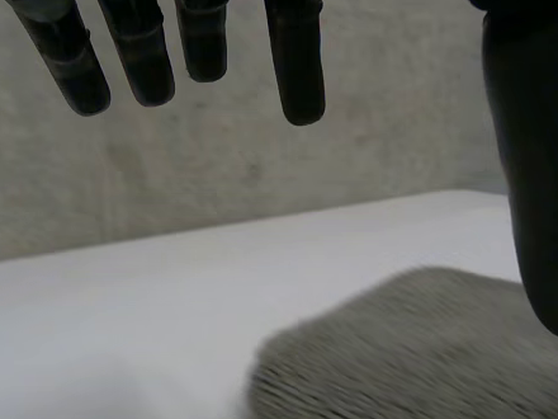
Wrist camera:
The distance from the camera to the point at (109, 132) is 61.9 centimetres.
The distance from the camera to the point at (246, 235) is 65.7 centimetres.
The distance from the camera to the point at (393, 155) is 86.6 centimetres.
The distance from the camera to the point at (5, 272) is 54.0 centimetres.
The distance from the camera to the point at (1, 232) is 57.4 centimetres.
